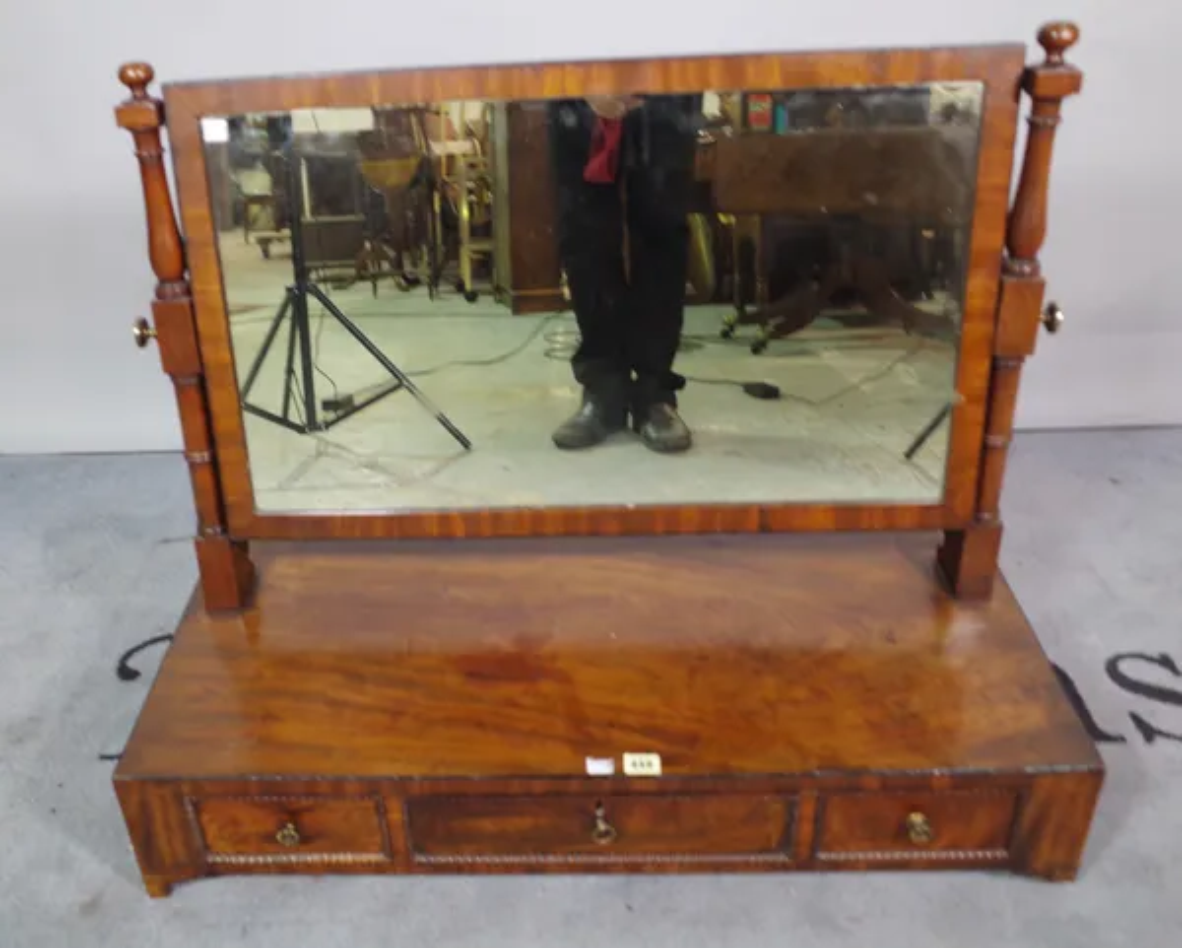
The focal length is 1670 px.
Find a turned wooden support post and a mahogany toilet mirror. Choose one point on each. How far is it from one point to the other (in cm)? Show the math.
Turned wooden support post: pixel (1013, 312), depth: about 112.1 cm
Mahogany toilet mirror: pixel (605, 466), depth: about 121.1 cm
Difference in the image plane: about 29.1 cm
Depth difference = 121.1 - 112.1 = 9.0 cm
Distance = sqrt(difference in the image plane^2 + depth difference^2) = sqrt(29.1^2 + 9.0^2) = 30.5 cm
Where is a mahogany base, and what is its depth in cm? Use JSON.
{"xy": [588, 684], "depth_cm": 114.6}
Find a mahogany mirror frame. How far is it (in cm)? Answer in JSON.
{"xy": [976, 363], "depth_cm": 114.3}
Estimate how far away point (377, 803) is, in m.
1.09
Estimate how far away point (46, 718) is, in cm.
127.9
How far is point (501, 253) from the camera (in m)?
1.16
